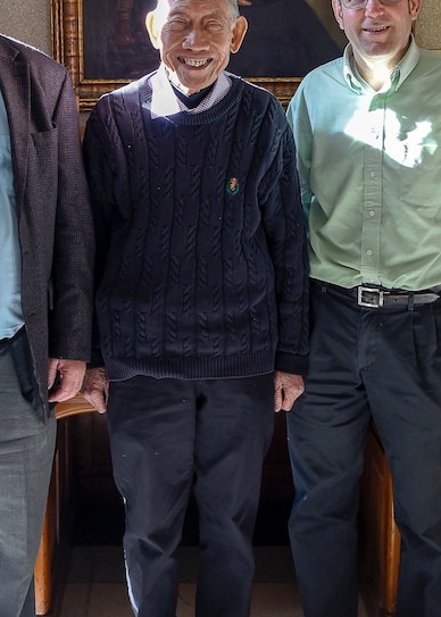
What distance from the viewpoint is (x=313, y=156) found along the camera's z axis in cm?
257

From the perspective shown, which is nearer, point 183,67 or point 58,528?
point 183,67

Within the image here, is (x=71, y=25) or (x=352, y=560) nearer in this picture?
(x=352, y=560)

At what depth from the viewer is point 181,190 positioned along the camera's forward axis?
231 cm

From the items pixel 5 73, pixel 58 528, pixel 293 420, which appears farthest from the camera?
pixel 58 528

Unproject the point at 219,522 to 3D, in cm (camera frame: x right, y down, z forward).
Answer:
(0, 47, 250)

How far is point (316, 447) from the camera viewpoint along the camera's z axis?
2622 millimetres

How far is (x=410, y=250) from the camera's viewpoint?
247 centimetres

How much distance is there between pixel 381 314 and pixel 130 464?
64cm

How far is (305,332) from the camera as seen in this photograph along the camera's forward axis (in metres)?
2.46

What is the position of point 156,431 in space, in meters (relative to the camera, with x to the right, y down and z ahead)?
(-0.14, 0.26, 2.40)

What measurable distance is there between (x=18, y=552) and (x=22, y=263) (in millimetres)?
639

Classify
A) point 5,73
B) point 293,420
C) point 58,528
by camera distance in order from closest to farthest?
point 5,73 < point 293,420 < point 58,528

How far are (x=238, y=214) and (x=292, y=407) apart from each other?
512mm

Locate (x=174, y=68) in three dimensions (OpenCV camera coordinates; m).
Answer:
(-0.09, -0.49, 2.28)

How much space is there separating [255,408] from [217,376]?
13cm

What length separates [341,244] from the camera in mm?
2516

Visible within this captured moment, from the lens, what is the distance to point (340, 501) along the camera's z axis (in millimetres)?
2664

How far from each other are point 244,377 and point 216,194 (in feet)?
1.28

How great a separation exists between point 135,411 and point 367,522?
1118 mm

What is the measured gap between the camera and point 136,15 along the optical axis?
3.46m

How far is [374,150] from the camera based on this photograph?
2.47 meters

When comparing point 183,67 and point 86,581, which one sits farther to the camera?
point 86,581
